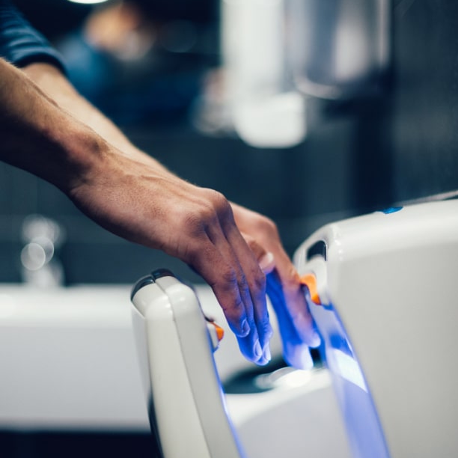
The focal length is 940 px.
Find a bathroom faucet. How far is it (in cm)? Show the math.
Position in the image: (41, 252)
Edges: (38, 214), (44, 287)
Span in pixels = √((44 - 38)² + (287 - 214)²) = 73 px
Physical span ≈ 14.0 cm
Distance from the camera = focal length · physical span / span in pixels = 940 · 14.0 / 73 = 180.3 cm
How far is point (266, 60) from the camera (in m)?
1.671
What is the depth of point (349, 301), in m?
0.798
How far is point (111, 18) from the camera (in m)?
1.804
